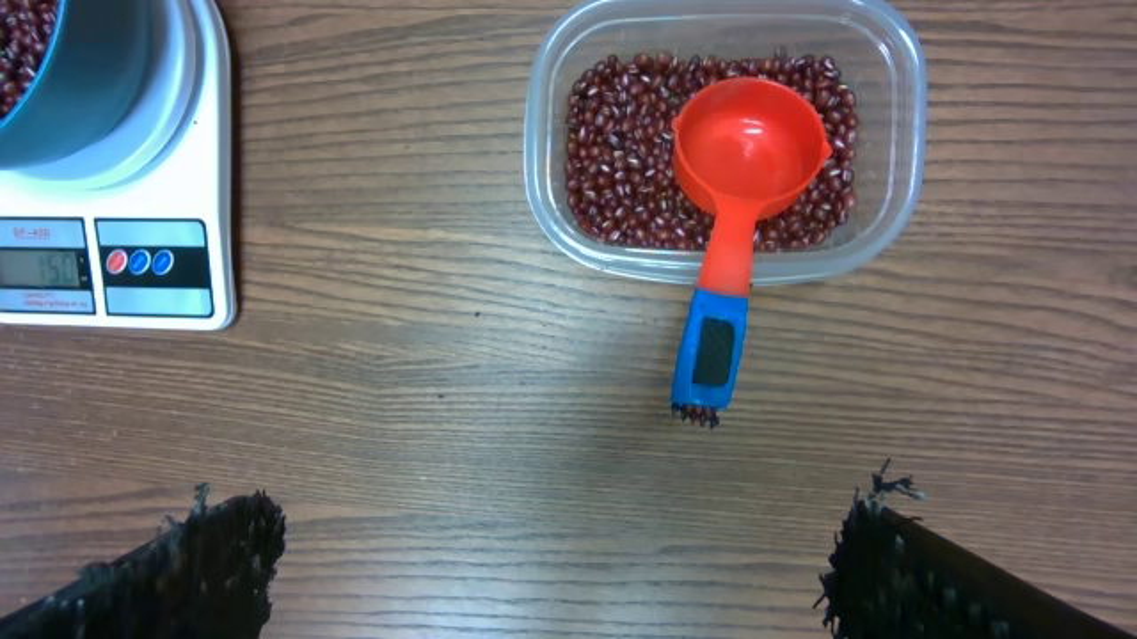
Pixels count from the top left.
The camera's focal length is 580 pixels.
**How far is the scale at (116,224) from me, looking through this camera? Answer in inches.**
12.5in

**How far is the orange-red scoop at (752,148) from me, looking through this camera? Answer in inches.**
10.6in

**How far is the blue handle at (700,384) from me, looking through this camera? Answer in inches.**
8.6in

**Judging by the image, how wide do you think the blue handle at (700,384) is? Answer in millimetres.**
22mm

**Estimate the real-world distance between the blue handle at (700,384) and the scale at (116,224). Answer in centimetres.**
32.7cm

